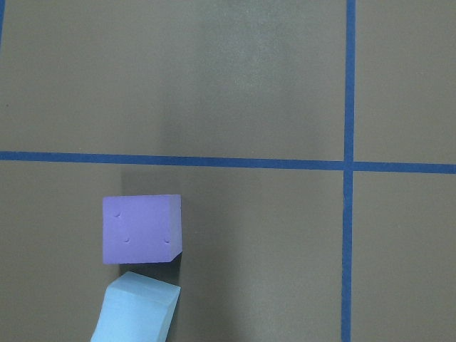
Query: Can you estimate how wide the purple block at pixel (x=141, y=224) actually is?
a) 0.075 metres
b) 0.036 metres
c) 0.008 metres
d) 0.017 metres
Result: a
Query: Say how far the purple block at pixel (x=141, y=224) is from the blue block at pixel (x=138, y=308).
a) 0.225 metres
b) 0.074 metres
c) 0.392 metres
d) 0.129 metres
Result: b
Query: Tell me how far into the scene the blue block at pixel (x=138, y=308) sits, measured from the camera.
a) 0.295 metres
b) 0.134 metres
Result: a
